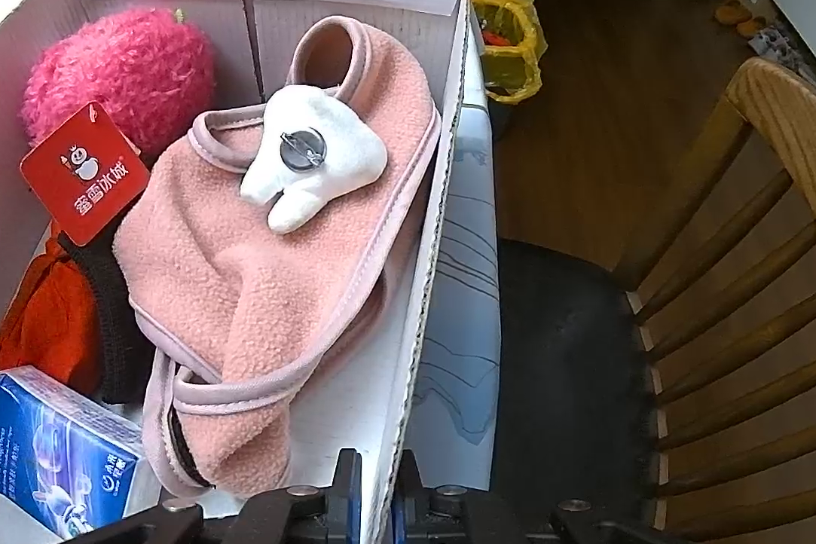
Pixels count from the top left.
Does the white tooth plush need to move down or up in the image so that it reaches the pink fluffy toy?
up
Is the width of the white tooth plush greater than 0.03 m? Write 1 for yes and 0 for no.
1
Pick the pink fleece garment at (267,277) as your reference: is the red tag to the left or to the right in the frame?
left
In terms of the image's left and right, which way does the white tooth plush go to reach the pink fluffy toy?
left
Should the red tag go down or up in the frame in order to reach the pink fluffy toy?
up
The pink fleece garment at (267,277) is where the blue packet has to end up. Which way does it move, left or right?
right
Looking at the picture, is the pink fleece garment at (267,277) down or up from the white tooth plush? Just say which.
down
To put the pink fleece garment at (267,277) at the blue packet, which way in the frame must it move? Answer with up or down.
down
